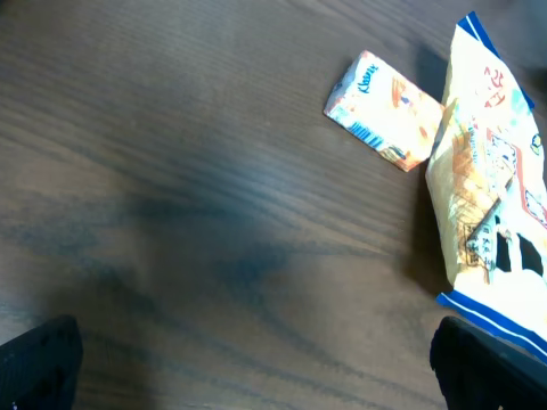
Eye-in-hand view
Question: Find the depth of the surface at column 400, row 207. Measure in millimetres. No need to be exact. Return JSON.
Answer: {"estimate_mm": 262}

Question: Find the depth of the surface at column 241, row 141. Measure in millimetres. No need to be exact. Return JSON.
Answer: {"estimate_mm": 231}

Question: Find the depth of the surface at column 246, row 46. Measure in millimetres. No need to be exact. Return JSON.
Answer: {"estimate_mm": 258}

